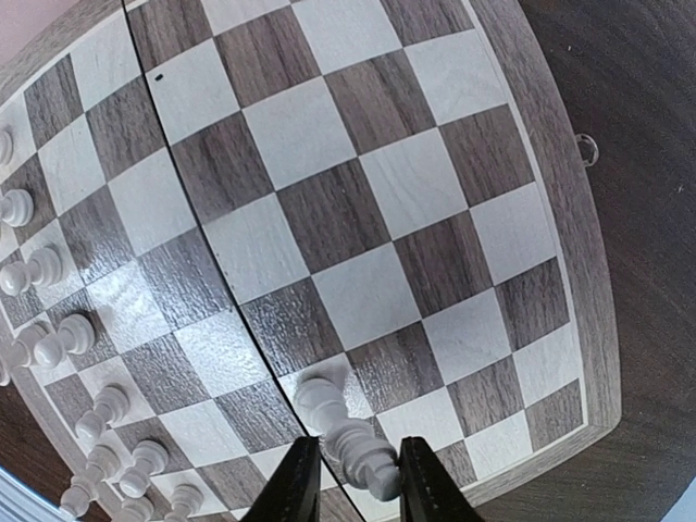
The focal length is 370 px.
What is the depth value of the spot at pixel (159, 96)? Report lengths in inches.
4.3 in.

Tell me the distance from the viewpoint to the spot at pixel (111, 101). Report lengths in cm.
10.8 cm.

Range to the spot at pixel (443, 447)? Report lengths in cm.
14.1 cm.

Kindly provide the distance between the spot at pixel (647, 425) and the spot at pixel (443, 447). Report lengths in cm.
17.8 cm.

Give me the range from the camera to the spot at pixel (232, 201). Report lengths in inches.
4.7 in.

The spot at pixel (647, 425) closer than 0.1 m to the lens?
No.

